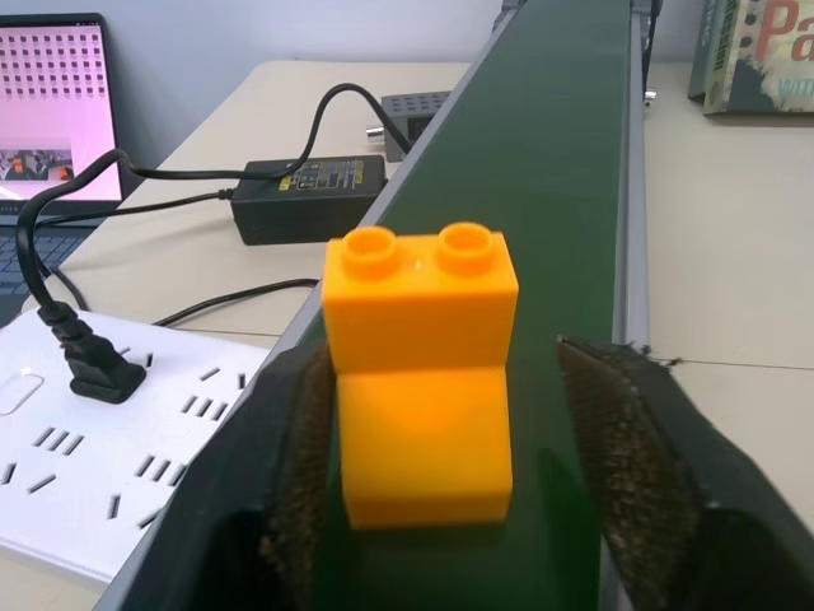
<question>How wide must the gripper open to fit around the block?
[A] 3cm
[B] 5cm
[C] 9cm</question>
<answer>A</answer>
<question>Tell me how long the block is, end to end.
[A] 5cm
[B] 3cm</question>
<answer>A</answer>
<question>depth from camera for the block
[A] 4cm
[B] 9cm
[C] 18cm</question>
<answer>B</answer>
